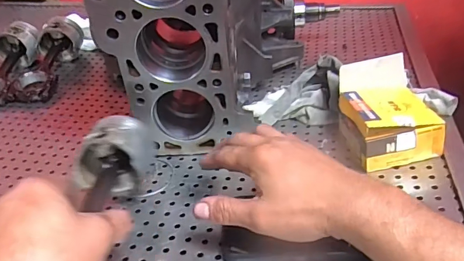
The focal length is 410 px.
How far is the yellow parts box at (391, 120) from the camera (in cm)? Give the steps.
Endpoints: (378, 57), (402, 165)
True size ≈ 12.6 cm
Size in the image = √((402 - 378)² + (165 - 57)²) = 111 px
Depth = focal length · true size / size in the image = 410 · 12.6 / 111 = 46.5 cm
